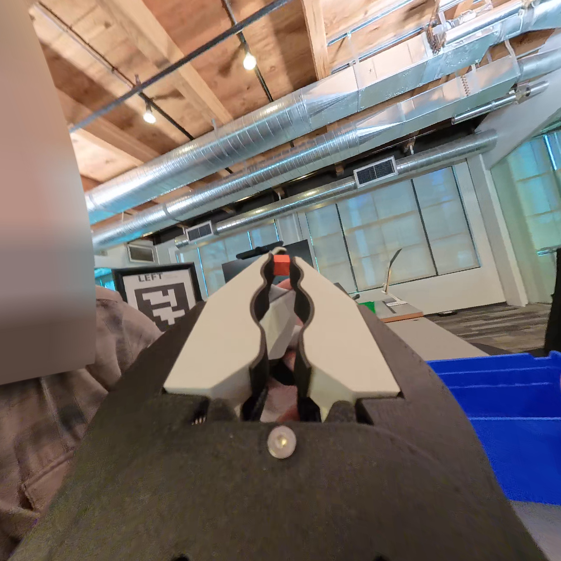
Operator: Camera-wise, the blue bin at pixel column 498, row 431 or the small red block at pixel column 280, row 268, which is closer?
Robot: The small red block
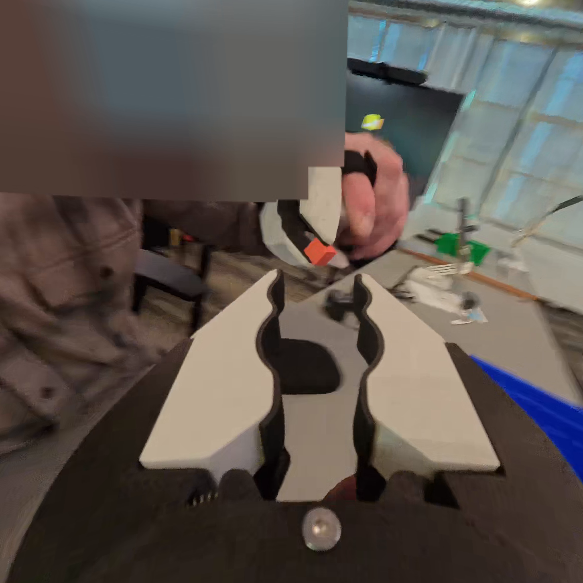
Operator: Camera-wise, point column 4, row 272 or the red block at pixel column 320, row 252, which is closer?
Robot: The red block at pixel column 320, row 252
